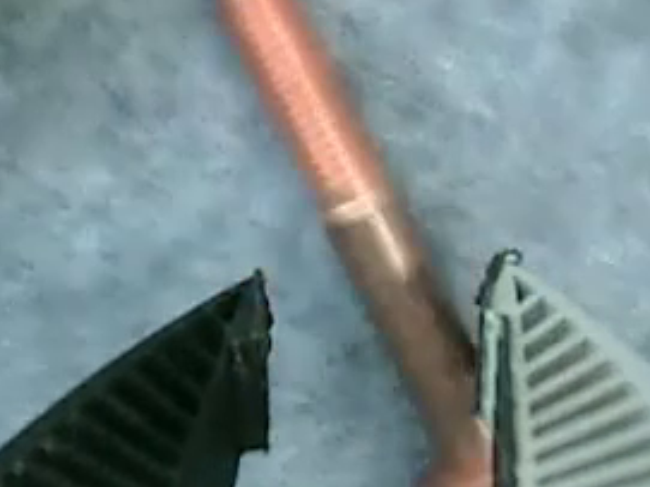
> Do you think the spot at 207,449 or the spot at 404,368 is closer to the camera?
It's the spot at 207,449.
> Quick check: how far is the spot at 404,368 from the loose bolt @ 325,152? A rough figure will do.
approx 1 inch
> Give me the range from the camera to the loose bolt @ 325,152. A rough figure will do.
Looks like 5 inches.
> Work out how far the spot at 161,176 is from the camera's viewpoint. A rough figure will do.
It's roughly 5 inches from the lens.
